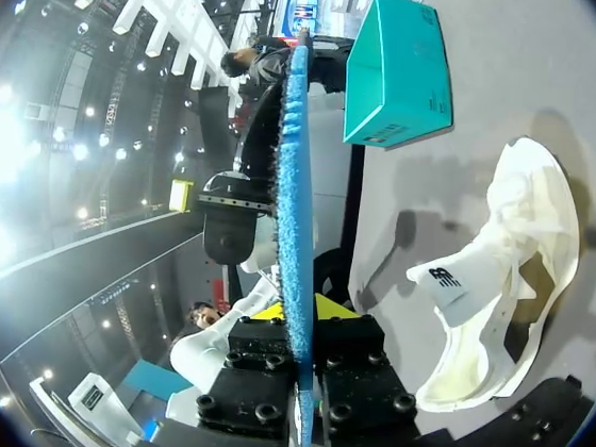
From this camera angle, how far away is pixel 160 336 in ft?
15.823

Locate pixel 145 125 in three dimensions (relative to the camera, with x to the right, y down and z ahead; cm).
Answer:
(-353.6, -220.2, 394.2)

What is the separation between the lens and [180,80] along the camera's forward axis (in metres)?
4.457

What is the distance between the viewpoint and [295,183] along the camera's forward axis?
0.206 ft

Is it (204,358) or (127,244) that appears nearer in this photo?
(204,358)

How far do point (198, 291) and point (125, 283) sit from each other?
2.256 meters

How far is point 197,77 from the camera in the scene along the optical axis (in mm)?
4905

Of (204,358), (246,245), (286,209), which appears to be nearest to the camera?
(286,209)

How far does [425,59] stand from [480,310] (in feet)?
1.322

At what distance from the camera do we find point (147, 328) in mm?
4427

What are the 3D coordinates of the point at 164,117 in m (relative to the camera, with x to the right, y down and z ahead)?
(-3.317, -2.553, 4.394)

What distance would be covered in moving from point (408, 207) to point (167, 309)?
659.9 centimetres

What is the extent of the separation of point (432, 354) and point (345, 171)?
2.489 metres

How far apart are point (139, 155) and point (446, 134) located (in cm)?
553.3

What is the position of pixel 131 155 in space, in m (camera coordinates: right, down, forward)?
(-3.685, -1.432, 3.807)

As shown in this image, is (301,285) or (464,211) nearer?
(301,285)

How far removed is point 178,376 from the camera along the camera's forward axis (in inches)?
75.63

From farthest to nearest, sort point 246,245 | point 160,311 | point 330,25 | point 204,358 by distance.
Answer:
point 160,311 → point 330,25 → point 204,358 → point 246,245

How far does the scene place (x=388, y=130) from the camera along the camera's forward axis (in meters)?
0.428

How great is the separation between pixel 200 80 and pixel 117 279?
5.565 metres

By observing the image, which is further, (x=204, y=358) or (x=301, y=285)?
(x=204, y=358)

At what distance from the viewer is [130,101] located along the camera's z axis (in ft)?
10.938

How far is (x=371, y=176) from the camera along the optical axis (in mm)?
800
